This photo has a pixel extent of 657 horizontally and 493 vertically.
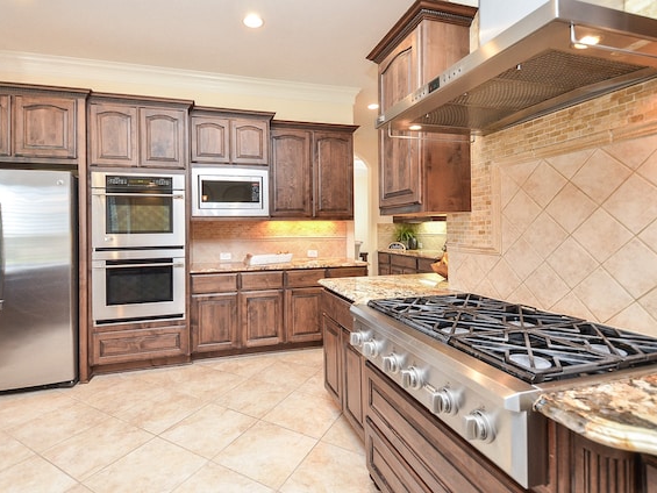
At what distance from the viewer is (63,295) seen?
9.42 feet

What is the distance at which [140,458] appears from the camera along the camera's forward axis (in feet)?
6.53

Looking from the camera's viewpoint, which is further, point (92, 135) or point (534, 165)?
point (92, 135)

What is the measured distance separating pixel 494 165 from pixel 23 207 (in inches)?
131

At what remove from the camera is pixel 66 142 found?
9.76ft

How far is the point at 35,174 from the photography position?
275 centimetres

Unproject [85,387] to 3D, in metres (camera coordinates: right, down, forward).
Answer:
(-2.01, 1.17, 2.91)

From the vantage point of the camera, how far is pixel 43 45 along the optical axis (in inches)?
126

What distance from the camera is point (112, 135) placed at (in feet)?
10.3

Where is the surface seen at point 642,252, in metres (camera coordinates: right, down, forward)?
(1.05, 0.02, 1.26)

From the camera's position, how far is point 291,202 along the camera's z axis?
396 centimetres

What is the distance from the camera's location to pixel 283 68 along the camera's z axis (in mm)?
3816

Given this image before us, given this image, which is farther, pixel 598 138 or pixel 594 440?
pixel 598 138

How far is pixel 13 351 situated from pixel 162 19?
2875 millimetres

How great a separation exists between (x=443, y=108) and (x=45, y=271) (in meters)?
3.12

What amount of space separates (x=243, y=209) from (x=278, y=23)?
1.69 metres

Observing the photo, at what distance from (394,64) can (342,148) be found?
202cm

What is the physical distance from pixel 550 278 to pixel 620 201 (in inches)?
16.3

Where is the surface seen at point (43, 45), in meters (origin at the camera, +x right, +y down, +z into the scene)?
(-2.59, -1.82, 3.19)

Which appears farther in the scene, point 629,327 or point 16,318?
point 16,318

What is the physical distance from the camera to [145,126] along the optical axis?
323 centimetres

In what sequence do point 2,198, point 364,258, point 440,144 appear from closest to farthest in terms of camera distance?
1. point 440,144
2. point 2,198
3. point 364,258

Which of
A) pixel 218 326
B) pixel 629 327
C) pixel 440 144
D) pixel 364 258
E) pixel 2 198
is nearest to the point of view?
pixel 629 327
